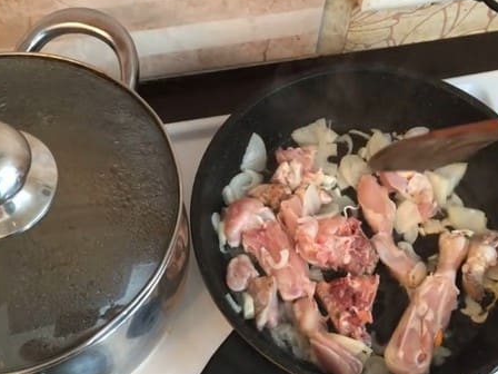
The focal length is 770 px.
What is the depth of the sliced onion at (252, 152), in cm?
85.6
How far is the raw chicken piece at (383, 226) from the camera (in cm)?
81.5
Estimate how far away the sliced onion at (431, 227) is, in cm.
83.7
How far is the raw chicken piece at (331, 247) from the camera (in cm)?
79.0
